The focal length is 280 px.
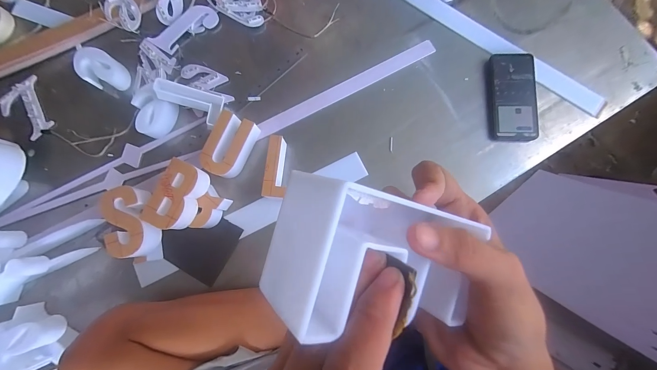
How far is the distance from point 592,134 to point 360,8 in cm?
138.8

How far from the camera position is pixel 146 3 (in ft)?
1.87

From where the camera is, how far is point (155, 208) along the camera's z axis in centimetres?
43.6

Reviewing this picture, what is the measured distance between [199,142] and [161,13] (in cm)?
29.0

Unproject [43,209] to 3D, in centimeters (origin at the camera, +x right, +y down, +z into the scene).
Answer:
(-55.4, 4.7, 53.8)

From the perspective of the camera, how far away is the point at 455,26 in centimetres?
55.0

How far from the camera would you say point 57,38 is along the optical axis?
0.59m

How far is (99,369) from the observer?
0.37 metres

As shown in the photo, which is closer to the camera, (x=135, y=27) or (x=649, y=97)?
(x=135, y=27)

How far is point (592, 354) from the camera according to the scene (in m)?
0.79

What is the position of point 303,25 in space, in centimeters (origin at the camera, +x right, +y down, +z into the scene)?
(-5.1, -32.7, 56.6)

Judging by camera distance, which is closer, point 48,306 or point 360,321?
point 360,321

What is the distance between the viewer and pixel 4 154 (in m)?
0.43

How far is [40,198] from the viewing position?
0.54 meters

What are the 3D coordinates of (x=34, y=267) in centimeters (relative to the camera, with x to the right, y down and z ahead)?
(-48.0, 13.5, 45.2)

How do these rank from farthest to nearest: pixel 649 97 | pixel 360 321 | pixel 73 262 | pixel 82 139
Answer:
pixel 649 97
pixel 82 139
pixel 73 262
pixel 360 321

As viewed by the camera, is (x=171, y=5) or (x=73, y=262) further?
(x=171, y=5)

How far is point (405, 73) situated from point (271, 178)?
0.33 metres

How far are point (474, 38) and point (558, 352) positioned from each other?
37.74 inches

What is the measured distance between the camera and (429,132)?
53.2 centimetres

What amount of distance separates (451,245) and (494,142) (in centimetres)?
47.9

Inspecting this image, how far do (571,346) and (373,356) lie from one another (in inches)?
43.73

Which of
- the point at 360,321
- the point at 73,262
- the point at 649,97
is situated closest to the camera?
the point at 360,321
